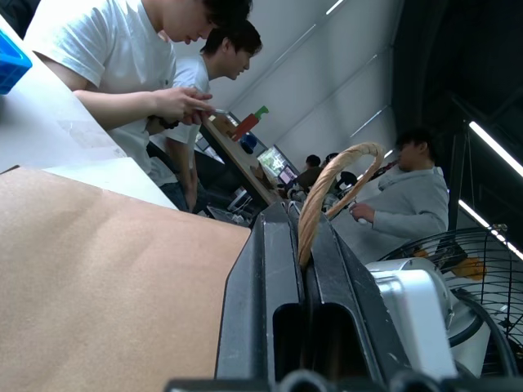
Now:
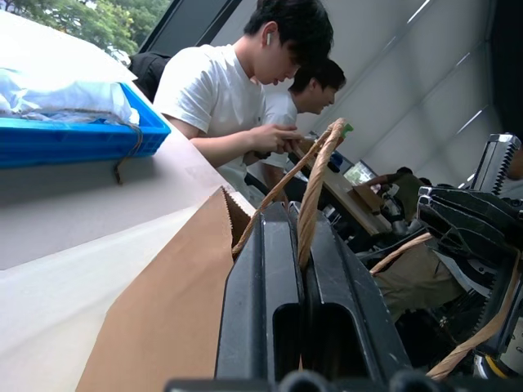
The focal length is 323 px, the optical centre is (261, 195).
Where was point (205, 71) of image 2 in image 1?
[98, 9]
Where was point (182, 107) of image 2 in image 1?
[64, 48]
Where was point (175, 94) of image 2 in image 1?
[55, 30]
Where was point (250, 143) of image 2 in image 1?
[152, 106]
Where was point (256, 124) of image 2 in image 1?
[162, 87]
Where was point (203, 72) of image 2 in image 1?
[94, 9]
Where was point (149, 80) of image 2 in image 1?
[20, 7]
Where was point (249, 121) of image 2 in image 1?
[154, 82]
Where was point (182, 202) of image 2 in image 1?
[43, 160]
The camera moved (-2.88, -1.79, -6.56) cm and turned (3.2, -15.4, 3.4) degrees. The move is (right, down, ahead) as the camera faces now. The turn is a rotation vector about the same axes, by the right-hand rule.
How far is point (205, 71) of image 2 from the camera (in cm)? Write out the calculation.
Same point in image 1: (98, 9)
Lens distortion: small
Without the rotation = (98, 9) rotated by (-3.2, 15.4, -3.4) degrees = (190, 54)
Parallax in y = 54 - 71 = -17 px
Pixels from centre = 54 - 195 = -141 px
Depth = (focal length · move down - pixels from centre · move ahead) / parallax = (323 · (-1.79) - (-141) · (-6.56)) / (-17) = (-578.17 - 924.96) / (-17) = -1503.13 / (-17) = 88.4 cm
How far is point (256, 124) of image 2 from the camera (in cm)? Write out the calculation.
Same point in image 1: (162, 87)
Lens distortion: small
Without the rotation = (162, 87) rotated by (-3.2, 15.4, -3.4) degrees = (247, 114)
Parallax in y = 114 - 124 = -10 px
Pixels from centre = 114 - 195 = -81 px
Depth = (focal length · move down - pixels from centre · move ahead) / parallax = (323 · (-1.79) - (-81) · (-6.56)) / (-10) = (-578.17 - 531.36) / (-10) = -1109.53 / (-10) = 111.0 cm
